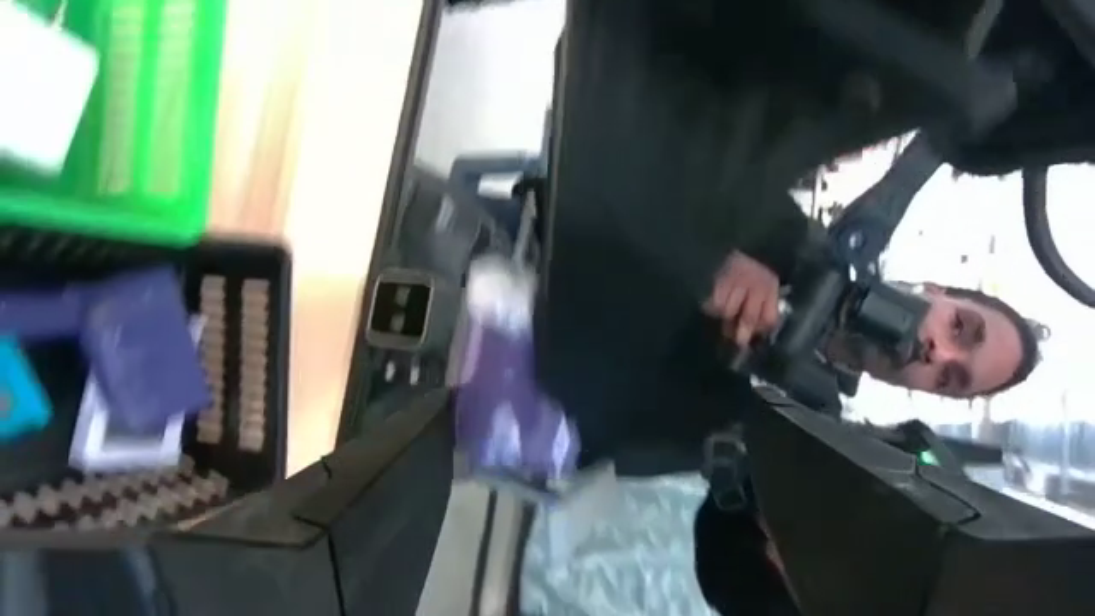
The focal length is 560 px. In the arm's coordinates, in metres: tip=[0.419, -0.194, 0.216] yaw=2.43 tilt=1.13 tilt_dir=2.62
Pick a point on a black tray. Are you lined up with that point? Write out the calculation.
Black tray: pixel (224, 358)
Where the gripper would land if lowered straight down: (83, 326)
Offset right in the image ≈ 0.054 m
Offset up in the image ≈ -0.026 m
Image right, in the arm's axes = (cos(yaw), sin(yaw)) = (cos(2.43), sin(2.43)) = (-0.757, 0.653)
Image up, in the arm's axes = (-sin(yaw), cos(yaw)) = (-0.653, -0.757)
Move = offset right * image right + offset up * image up = 0.054 * (-0.757, 0.653) + (-0.026) * (-0.653, -0.757) = (-0.024, 0.055) m
Goal = tip + move = (0.419, -0.194) + (-0.024, 0.055) = (0.395, -0.139) m
Distance to move = sqrt((-0.024)^2 + 0.055^2) = 0.060 m
Lined up (within 0.02 m)? 0.060 >= 0.02, so no
